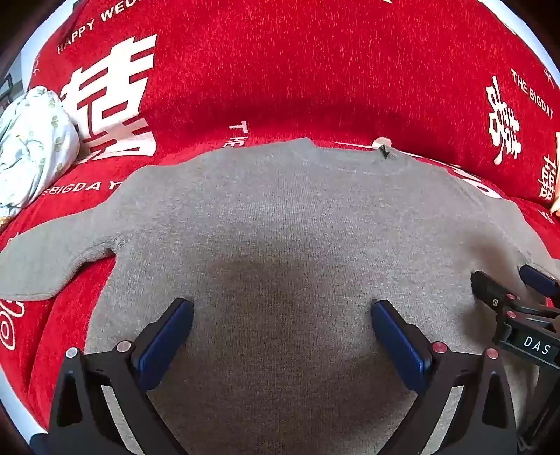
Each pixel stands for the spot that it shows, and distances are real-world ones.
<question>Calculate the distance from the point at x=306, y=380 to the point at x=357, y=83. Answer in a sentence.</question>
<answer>The 3D distance between the point at x=306, y=380 and the point at x=357, y=83 comes to 351 millimeters.</answer>
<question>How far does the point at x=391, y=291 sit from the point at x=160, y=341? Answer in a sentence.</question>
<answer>Measured point to point, the point at x=160, y=341 and the point at x=391, y=291 are 125 millimeters apart.</answer>
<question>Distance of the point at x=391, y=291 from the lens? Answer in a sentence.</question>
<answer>Measured from the camera, the point at x=391, y=291 is 117 millimeters away.</answer>
